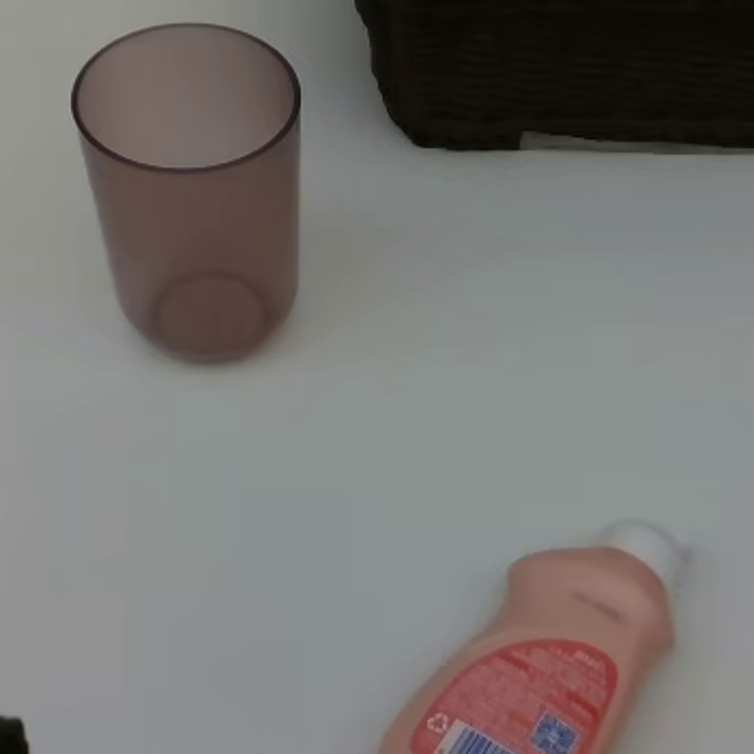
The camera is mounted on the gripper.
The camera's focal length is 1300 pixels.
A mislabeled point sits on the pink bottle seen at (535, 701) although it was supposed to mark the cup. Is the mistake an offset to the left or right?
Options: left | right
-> right
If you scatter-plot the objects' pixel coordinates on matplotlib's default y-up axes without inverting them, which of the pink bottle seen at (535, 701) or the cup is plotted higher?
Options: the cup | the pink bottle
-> the pink bottle
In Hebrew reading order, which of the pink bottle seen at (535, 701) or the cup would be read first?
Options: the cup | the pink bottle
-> the pink bottle
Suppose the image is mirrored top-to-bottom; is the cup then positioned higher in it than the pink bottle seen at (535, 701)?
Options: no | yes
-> no
